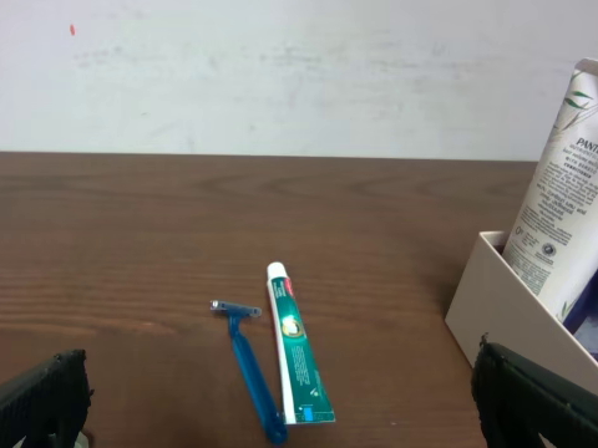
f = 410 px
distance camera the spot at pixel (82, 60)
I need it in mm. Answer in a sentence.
The distance between the lens and the spot at pixel (82, 60) is 503 millimeters.
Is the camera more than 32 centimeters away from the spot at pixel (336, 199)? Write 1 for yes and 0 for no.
1
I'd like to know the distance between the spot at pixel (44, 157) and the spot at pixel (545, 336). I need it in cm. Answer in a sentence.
Going straight from the spot at pixel (44, 157) to the spot at pixel (545, 336) covers 60.9 centimeters.
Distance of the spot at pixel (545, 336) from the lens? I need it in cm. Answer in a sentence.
The spot at pixel (545, 336) appears at a camera distance of 23.4 centimeters.
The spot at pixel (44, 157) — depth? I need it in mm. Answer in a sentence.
The estimated depth of the spot at pixel (44, 157) from the camera is 547 millimeters.
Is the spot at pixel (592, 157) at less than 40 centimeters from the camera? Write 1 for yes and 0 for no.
1
